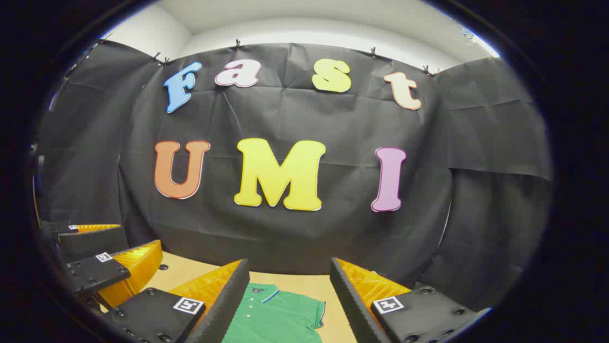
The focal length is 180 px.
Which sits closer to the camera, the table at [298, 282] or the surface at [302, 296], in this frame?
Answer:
The surface at [302, 296]
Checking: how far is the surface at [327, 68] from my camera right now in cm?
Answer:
Approx. 83.1 centimetres
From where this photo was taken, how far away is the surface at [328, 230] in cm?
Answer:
Approx. 69.1 centimetres
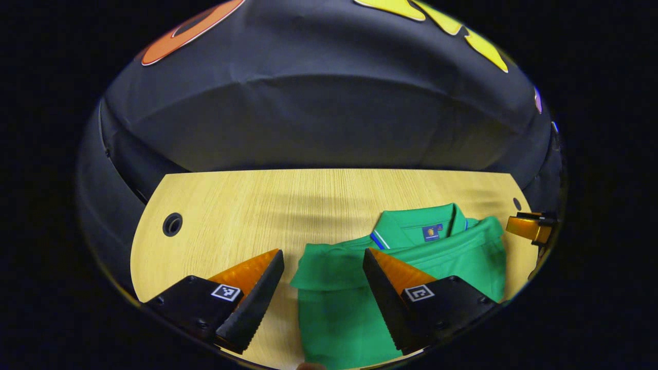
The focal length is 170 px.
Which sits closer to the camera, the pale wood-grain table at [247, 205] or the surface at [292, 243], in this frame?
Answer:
The surface at [292, 243]
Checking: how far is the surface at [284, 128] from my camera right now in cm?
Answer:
Approx. 21.6 centimetres
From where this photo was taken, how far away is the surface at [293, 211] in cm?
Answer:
Approx. 23.2 centimetres
